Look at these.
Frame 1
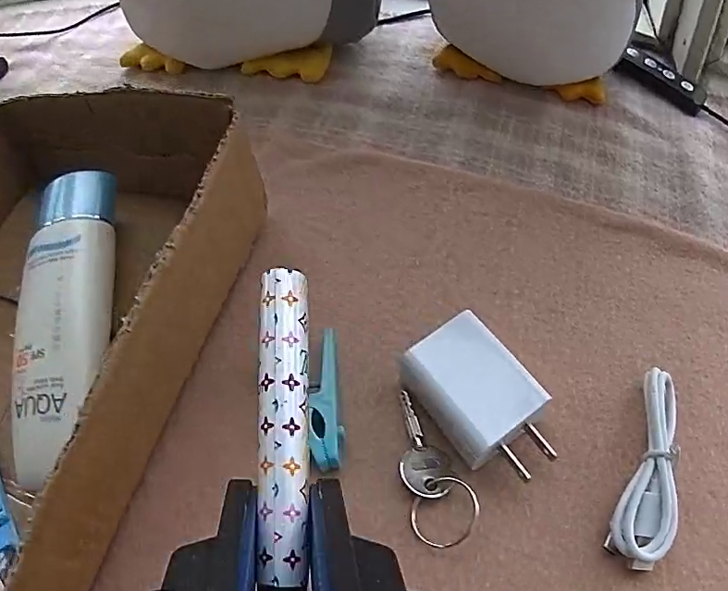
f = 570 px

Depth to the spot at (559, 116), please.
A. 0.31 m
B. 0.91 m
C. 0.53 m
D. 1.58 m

A.

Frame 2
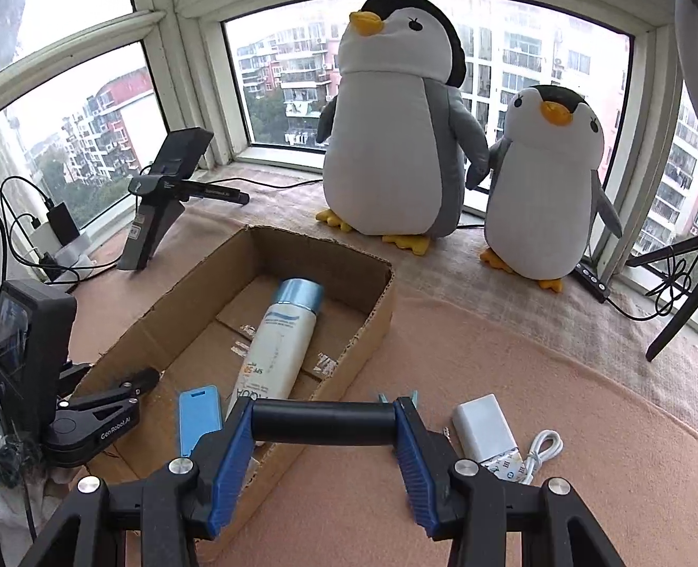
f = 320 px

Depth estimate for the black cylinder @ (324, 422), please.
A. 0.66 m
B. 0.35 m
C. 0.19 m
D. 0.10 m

D.

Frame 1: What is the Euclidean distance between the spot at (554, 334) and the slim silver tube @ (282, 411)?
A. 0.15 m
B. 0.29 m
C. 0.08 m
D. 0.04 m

A.

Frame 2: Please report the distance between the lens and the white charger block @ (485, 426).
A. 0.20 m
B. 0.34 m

A.

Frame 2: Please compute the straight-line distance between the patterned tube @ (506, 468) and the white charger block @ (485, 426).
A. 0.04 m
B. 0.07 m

A.

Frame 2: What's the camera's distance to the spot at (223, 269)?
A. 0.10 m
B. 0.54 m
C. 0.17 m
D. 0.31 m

D.

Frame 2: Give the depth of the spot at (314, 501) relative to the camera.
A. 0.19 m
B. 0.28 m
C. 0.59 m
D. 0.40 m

A.

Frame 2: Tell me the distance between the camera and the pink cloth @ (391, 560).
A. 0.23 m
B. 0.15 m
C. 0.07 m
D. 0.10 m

B.

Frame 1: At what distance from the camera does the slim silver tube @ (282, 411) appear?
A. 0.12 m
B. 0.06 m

A.

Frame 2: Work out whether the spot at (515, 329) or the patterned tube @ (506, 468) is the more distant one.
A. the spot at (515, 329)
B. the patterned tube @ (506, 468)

A.

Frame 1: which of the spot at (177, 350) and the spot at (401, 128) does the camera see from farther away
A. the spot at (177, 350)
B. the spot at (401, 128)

B.

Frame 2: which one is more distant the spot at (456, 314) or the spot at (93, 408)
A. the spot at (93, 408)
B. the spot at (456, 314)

B.

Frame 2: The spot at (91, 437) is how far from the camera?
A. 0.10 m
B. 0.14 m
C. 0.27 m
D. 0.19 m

B.

